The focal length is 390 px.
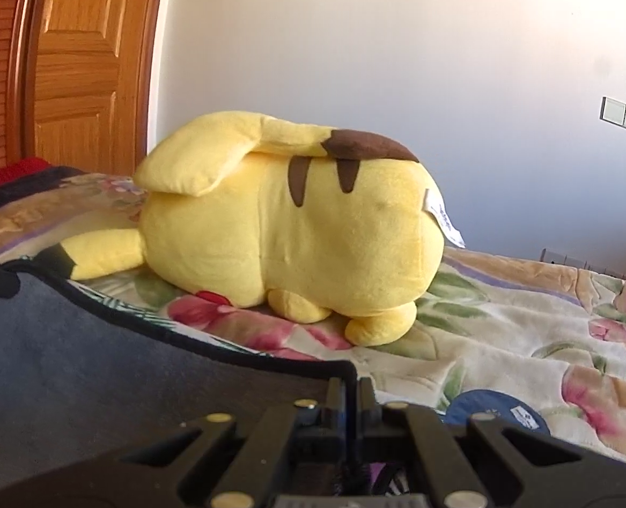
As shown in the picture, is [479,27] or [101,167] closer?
[479,27]

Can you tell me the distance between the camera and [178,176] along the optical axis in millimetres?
419

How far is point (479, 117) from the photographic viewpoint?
121.1 cm

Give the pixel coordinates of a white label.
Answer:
[524, 417]

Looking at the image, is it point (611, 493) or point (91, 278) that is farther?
point (91, 278)

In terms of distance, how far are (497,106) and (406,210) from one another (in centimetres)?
105.1

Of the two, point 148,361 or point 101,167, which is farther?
point 101,167

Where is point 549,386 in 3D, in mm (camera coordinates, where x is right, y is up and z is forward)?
(253, -138, 354)

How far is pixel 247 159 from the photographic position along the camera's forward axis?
1.477 feet

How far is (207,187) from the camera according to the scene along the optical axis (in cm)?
42.2

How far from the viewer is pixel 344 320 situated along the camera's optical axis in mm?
462

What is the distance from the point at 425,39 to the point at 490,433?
141.4cm

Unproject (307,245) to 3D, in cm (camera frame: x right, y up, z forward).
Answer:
(-0.6, 0.9, 41.9)

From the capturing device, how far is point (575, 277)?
22.37 inches

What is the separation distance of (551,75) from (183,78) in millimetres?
1484

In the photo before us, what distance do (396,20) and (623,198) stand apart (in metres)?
1.01

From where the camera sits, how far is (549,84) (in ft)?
3.52

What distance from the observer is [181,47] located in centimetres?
156.2
